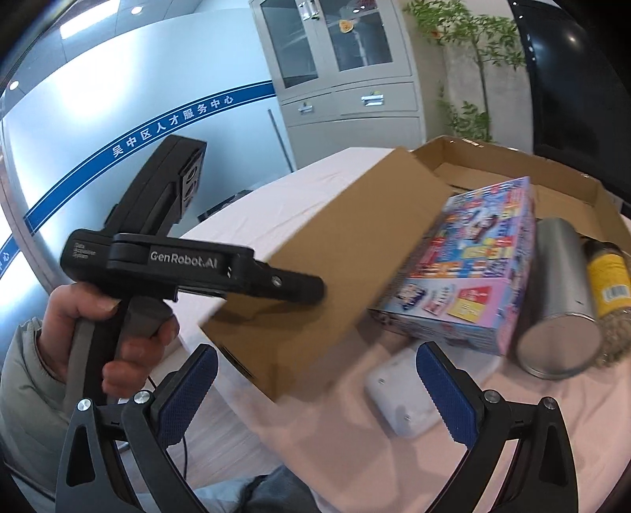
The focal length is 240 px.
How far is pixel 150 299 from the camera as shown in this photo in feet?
0.40

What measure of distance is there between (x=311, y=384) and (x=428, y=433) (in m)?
0.13

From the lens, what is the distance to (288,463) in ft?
0.57

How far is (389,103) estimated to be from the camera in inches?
34.46

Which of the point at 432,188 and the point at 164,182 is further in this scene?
the point at 432,188

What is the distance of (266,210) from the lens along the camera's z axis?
1.935ft

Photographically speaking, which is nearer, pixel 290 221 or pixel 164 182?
pixel 164 182

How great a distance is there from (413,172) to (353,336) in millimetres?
188

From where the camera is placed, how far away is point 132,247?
3.76 inches

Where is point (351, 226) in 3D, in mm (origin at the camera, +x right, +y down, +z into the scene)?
(29, -34, 184)

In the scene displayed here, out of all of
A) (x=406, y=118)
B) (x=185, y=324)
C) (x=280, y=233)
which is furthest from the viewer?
(x=406, y=118)

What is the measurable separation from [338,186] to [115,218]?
550 mm

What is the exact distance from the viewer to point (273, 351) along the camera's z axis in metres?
0.16

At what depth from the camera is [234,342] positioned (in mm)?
156

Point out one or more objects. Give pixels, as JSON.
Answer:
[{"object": "colourful printed box", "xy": [465, 268]}, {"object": "open flat carton", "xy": [512, 166]}, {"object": "silver tin", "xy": [559, 304]}, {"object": "yellow-labelled jar", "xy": [607, 284]}]

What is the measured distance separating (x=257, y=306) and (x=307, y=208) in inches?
16.22

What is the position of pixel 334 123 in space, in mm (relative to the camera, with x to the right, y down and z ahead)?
(117, -803, 1156)

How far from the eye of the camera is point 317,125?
1.24m
